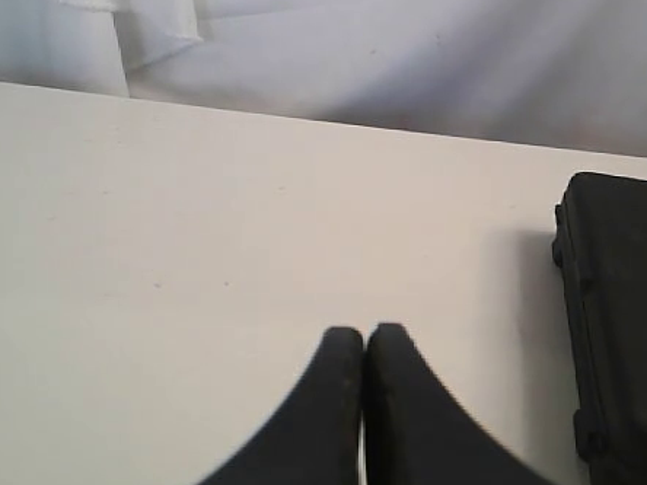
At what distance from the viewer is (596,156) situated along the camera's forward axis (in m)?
0.663

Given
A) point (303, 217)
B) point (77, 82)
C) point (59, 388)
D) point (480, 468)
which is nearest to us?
point (480, 468)

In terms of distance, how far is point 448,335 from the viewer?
43.0 centimetres

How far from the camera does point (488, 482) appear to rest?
0.071 m

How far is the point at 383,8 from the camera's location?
79.5 cm

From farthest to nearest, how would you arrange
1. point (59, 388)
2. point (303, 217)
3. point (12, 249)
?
point (303, 217) → point (12, 249) → point (59, 388)

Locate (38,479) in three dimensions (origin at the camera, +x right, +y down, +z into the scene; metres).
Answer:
(-0.127, 0.106, 0.335)

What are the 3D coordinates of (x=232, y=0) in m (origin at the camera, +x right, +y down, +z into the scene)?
(-0.104, -0.276, 0.818)

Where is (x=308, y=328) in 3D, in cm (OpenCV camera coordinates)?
(-0.9, 5.1, 43.0)

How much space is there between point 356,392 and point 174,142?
1.882 feet

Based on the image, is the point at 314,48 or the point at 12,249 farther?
the point at 314,48

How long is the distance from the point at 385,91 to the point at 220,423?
0.562 m

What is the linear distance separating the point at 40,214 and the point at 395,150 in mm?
302

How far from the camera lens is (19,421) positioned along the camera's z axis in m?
0.363

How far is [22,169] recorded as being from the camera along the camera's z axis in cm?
58.0

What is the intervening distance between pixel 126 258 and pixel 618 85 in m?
0.615

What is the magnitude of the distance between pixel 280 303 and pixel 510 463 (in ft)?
1.239

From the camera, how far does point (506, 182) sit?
605 millimetres

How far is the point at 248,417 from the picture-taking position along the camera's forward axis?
370mm

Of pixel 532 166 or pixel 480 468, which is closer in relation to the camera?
pixel 480 468

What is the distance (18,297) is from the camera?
0.444 meters

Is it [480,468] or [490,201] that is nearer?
[480,468]

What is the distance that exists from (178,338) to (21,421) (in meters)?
0.090
